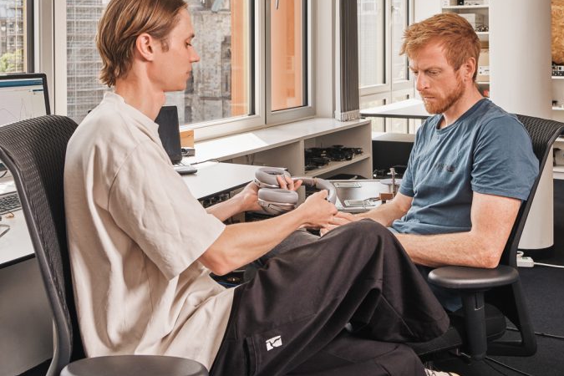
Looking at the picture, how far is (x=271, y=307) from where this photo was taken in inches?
59.4

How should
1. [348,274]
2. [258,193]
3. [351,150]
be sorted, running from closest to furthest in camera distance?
[348,274]
[258,193]
[351,150]

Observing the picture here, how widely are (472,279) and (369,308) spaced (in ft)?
1.00

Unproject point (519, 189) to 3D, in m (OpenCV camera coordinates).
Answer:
(0.62, 0.00, 1.97)

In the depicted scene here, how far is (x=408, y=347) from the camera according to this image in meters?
1.67

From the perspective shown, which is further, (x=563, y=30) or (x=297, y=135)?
(x=563, y=30)

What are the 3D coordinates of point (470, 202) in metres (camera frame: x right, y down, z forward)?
(0.54, 0.04, 2.13)

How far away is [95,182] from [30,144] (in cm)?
14

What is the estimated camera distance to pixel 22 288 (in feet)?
9.95

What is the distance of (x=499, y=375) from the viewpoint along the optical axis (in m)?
2.90

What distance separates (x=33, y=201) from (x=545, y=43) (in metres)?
3.73

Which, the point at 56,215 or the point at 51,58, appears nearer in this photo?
the point at 56,215

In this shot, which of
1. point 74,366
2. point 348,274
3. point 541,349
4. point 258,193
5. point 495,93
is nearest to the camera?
point 74,366

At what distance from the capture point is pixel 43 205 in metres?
1.30

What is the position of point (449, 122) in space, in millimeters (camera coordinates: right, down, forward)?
(513, -202, 2289)

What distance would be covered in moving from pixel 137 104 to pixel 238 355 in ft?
1.98

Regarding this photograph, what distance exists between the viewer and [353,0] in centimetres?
550

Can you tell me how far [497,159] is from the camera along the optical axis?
6.57 feet

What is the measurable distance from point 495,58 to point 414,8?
3.78 m

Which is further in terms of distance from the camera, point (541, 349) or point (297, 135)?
point (297, 135)

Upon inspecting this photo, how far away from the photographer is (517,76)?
14.2ft

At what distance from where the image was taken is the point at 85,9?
3.48m

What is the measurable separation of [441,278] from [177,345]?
67 centimetres
